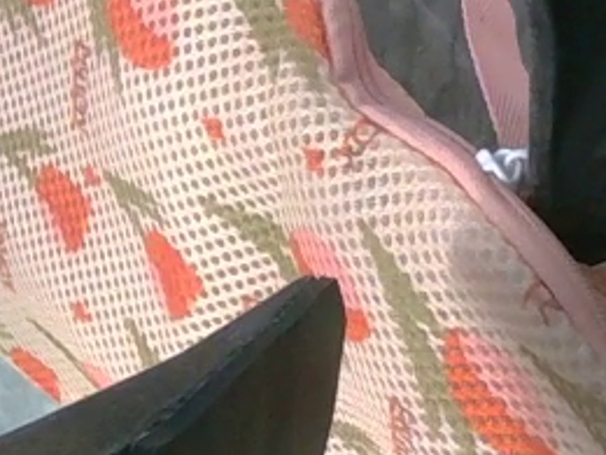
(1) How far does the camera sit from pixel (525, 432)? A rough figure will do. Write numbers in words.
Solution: Seventeen centimetres.
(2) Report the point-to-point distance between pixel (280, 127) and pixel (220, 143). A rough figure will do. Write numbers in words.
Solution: Two centimetres.
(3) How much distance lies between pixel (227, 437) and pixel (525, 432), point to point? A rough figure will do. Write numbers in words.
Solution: Eight centimetres.
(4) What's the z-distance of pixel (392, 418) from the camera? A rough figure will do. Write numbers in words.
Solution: Nineteen centimetres.
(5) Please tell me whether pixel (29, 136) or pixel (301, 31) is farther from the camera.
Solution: Pixel (29, 136).
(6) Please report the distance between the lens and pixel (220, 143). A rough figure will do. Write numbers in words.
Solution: Twenty-two centimetres.
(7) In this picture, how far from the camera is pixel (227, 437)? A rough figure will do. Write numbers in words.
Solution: Ten centimetres.
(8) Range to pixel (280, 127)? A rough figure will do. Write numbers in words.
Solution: Twenty centimetres.
